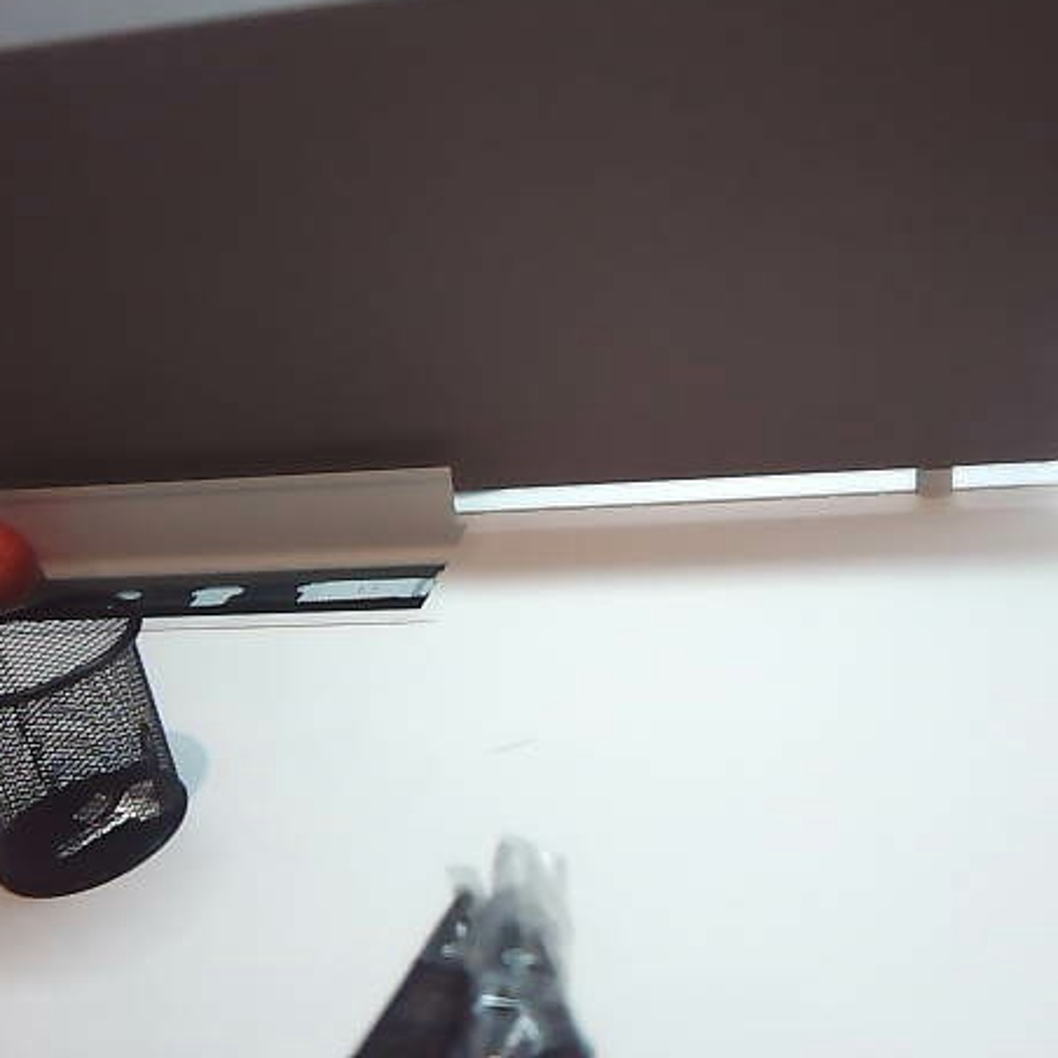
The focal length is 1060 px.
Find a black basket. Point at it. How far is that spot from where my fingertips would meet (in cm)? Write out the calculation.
Where the fingertips would meet: at (489, 907), depth ≈ 9.6 cm
Black basket: at (43, 705), depth ≈ 42.5 cm
Ahead = object depth − fingertip depth = 42.5 − 9.6 = 32.9 cm
Right of the fingertips ≈ -20.8 cm
Down from the fingertips ≈ 4.7 cm
Total distance = √(ahead² + right² + down²) = √(32.9² + (-20.8)² + 4.7²) = 39.2 cm
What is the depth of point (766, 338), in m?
0.68
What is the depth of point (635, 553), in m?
0.69
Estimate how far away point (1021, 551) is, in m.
0.63
